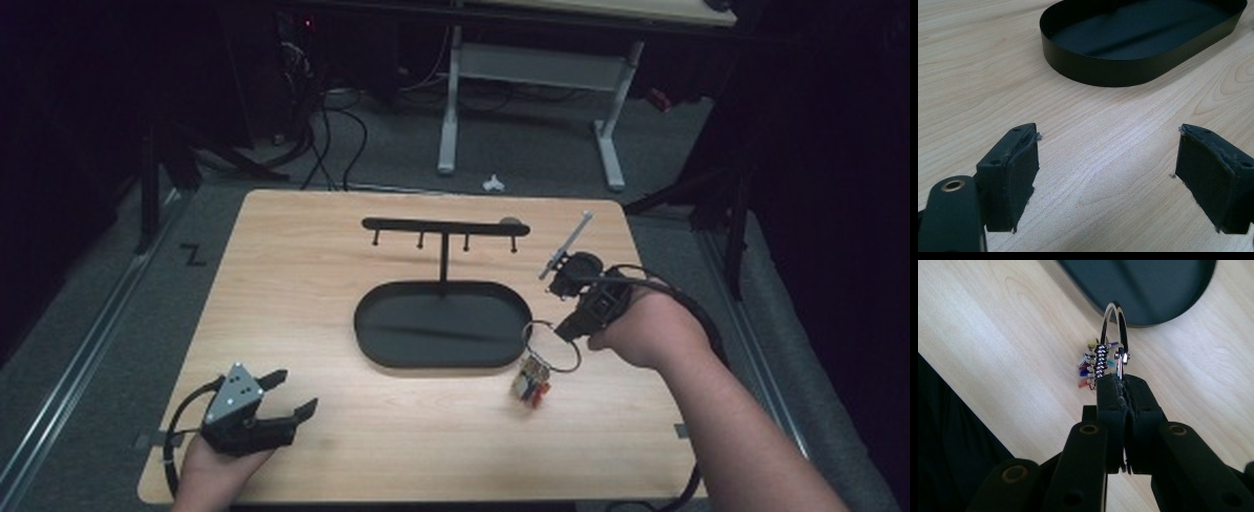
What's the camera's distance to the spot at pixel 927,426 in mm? roughly 325 mm
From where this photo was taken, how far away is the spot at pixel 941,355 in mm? roughly 287 mm
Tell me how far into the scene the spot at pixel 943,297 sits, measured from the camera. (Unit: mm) roughly 278 mm
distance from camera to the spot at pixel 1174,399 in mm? roughly 282 mm
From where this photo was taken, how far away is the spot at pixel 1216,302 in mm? roughly 263 mm
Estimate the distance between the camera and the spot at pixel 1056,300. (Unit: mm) roughly 273 mm
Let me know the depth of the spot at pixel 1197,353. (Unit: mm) roughly 272 mm
